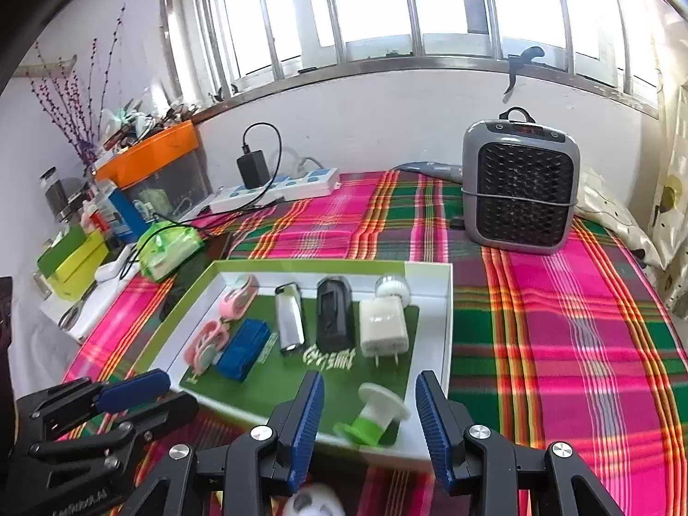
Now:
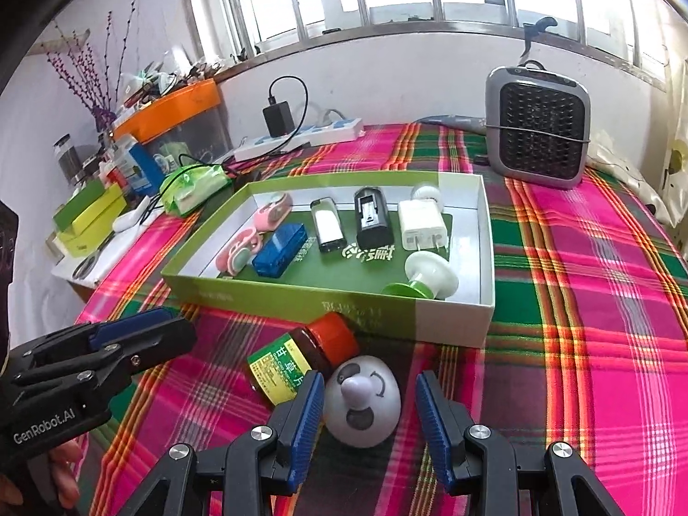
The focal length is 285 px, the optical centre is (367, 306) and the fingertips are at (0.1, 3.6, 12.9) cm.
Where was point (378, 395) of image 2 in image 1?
out of view
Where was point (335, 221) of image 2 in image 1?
[298, 318]
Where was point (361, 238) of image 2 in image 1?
[321, 344]
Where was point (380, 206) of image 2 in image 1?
[341, 305]
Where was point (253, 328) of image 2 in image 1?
[222, 433]
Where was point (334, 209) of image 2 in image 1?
[297, 298]
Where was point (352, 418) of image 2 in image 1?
out of view
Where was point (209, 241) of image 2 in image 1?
[178, 329]
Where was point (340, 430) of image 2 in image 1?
out of view
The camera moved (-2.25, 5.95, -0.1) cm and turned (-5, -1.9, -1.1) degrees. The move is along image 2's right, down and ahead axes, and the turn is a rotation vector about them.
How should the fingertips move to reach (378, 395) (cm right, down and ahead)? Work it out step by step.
Same point in image 1: out of view, so can't triangulate
Depth ≈ 11.7 cm
Right of the camera ≈ 0.5 cm
Down from the camera ≈ 3.8 cm
From the fingertips = (right, down, depth) − fingertips = (0.5, 3.8, 11.7) − (0.1, 3.6, 12.9) = (0.4, 0.2, -1.2) cm
Between the fingers? yes
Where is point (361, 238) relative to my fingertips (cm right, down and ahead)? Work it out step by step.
Same point in image 1: (321, 344)
Lens distortion: small
With the camera's turn undone = (321, 344) rotated by (5, 1.9, 1.1) degrees = (330, 318)
Parallax in y = 318 − 238 = 80 px
Pixels from centre = 318 − 306 = 12 px
Depth = (focal length × move down − pixels from centre × move ahead) ÷ parallax = (285 × 5.95 − 12 × (-0.1)) ÷ 80 = (1695.75 − (-1.2)) ÷ 80 = 1696.95 ÷ 80 = 21.2 cm
Right of the camera = (x − centre x) × depth ÷ focal length = (361 − 367) × 21.2 ÷ 285 = -0.4 cm
Down from the camera = (y − centre y) × depth ÷ focal length = (238 − 306) × 21.2 ÷ 285 = -5.1 cm
From the fingertips = (right, down, depth) − fingertips = (-0.4, -5.1, 21.2) − (0.1, 3.6, 12.9) = (-0.5, -8.7, 8.3) cm
Between the fingers? no
